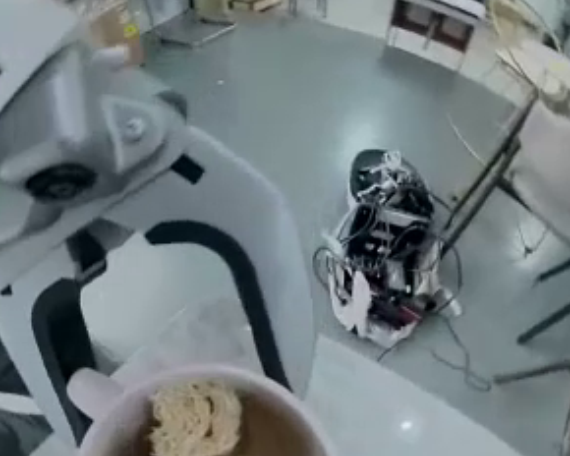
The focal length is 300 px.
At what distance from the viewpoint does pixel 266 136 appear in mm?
1454

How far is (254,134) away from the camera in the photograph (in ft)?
4.794

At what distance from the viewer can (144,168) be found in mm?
94

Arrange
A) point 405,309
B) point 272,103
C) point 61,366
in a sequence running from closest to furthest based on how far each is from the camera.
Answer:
point 61,366 → point 405,309 → point 272,103

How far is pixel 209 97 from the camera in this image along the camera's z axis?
1664 mm

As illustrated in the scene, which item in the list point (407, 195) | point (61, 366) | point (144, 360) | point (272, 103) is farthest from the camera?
point (272, 103)

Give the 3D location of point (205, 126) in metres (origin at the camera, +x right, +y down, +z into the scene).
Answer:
(-0.374, -0.522, 1.490)

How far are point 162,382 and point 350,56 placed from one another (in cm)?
239.6

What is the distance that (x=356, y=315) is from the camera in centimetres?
88.4

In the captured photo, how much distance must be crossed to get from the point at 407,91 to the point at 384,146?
24.40 inches

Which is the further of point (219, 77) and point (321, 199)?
point (219, 77)

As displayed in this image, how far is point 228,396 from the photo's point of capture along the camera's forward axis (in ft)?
0.263

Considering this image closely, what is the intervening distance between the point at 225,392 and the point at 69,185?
0.269 feet

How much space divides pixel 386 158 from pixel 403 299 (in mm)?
536

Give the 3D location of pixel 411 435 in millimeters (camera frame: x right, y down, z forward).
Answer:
(82, 113, 150)

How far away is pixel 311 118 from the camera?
5.120 feet

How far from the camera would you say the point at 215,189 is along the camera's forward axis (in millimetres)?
104

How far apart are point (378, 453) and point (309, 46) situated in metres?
2.457

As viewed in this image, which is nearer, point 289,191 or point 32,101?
point 32,101

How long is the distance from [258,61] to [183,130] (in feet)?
7.008

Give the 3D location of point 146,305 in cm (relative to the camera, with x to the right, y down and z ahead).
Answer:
(-44.5, 24.4, 87.1)

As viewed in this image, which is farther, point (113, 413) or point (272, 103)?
point (272, 103)

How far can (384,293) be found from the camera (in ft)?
3.068
